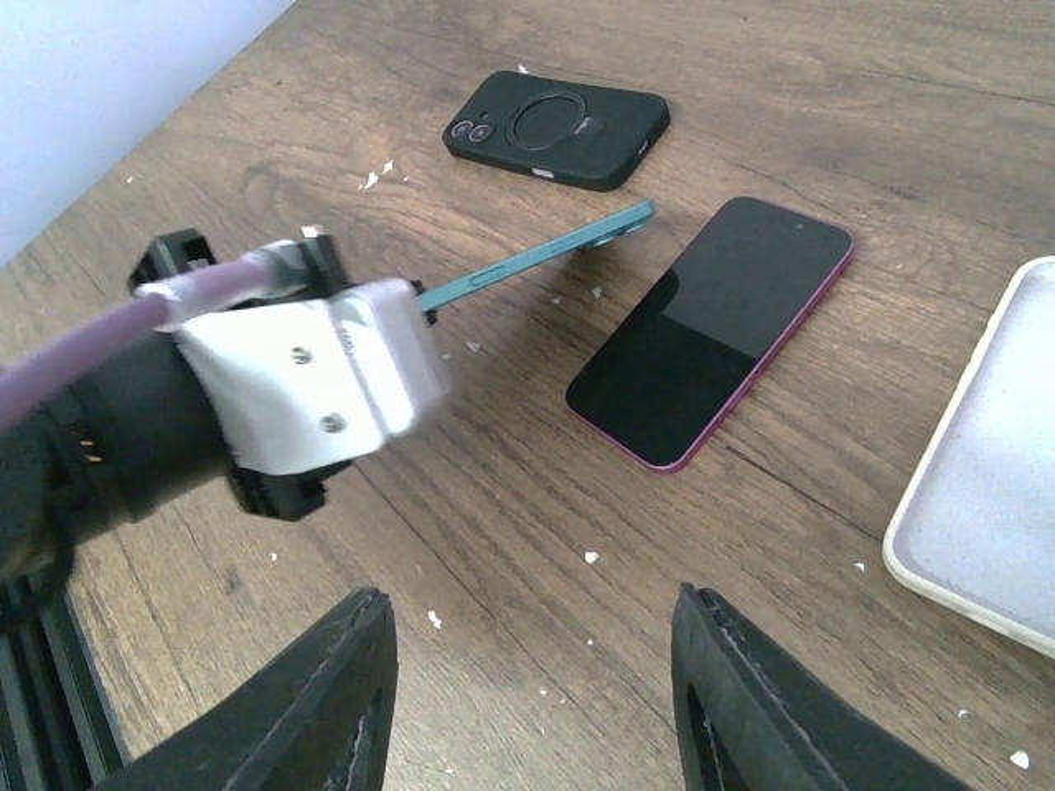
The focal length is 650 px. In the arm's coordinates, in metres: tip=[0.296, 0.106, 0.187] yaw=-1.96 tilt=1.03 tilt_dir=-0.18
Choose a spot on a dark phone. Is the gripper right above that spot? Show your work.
Dark phone: pixel (712, 330)
Spot straight below the gripper: (687, 727)
Error right in the picture: about 0.033 m
Error up in the picture: about 0.166 m
Picture right, in the arm's axes = (cos(yaw), sin(yaw)) = (cos(-1.96), sin(-1.96)) = (-0.379, -0.925)
Picture up, in the arm's axes = (-sin(yaw), cos(yaw)) = (0.925, -0.379)
Move = error right * picture right + error up * picture up = 0.033 * (-0.379, -0.925) + 0.166 * (0.925, -0.379) = (0.141, -0.093) m
Target = tip + move = (0.296, 0.106) + (0.141, -0.093) = (0.437, 0.013) m
Length of the move = sqrt(0.141^2 + (-0.093)^2) = 0.169 m
Lined up (within 0.02 m)? 0.169 >= 0.02, so no
